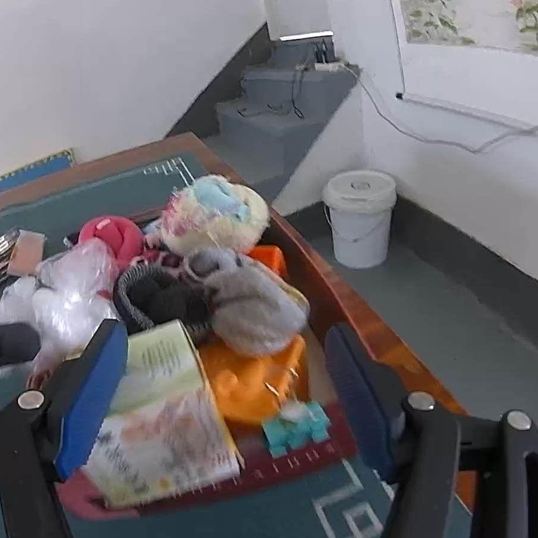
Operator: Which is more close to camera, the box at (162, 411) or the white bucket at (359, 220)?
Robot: box
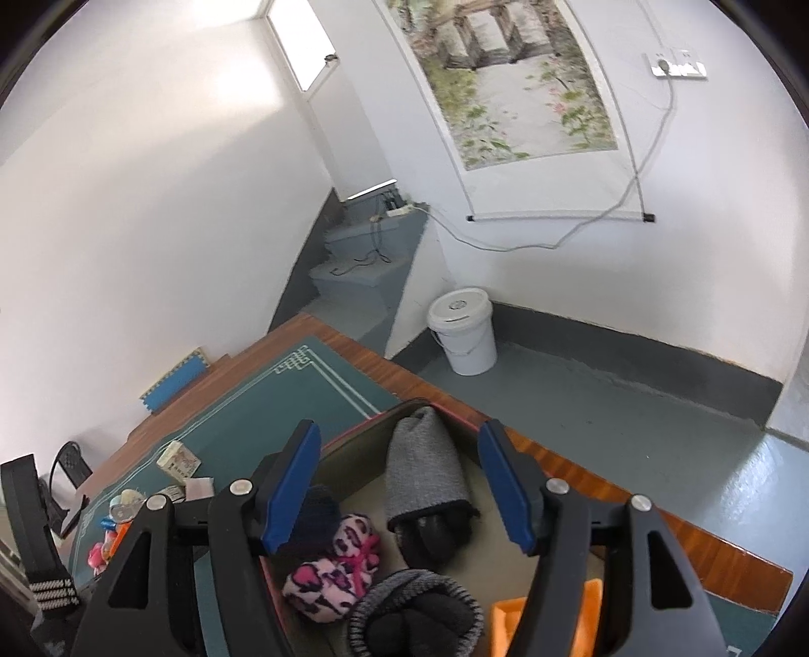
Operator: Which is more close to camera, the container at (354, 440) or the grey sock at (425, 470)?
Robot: grey sock
